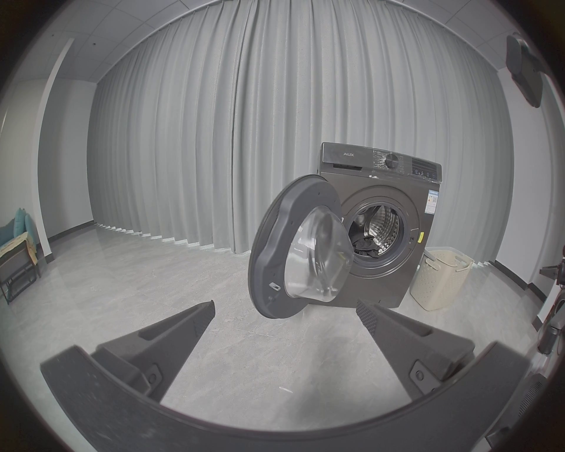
Depth reading at the surface at (157, 158)? Report lengths in centimeters. Answer in JSON.
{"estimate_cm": 120.7}
How far into the scene is the surface at (274, 357), counting from the camera? Report lengths in centimeters. Answer in JSON.
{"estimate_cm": 51.8}
nearer the camera? the surface at (257, 335) or the surface at (182, 186)
Answer in JSON.
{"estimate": "surface at (257, 335)"}
